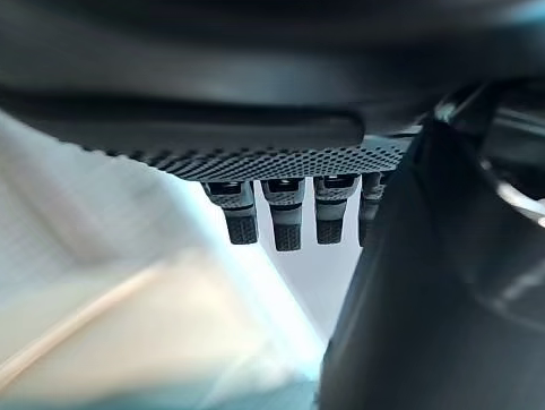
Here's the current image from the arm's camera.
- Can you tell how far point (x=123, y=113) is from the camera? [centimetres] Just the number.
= 6.8
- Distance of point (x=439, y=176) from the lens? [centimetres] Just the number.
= 5.8
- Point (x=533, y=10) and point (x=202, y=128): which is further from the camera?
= point (x=202, y=128)
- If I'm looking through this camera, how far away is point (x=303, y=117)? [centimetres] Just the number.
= 6.4
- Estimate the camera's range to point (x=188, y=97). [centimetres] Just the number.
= 6.3
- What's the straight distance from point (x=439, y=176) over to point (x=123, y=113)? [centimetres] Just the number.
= 5.9
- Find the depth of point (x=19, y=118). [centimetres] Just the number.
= 7.1
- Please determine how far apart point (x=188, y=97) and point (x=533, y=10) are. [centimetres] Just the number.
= 5.5
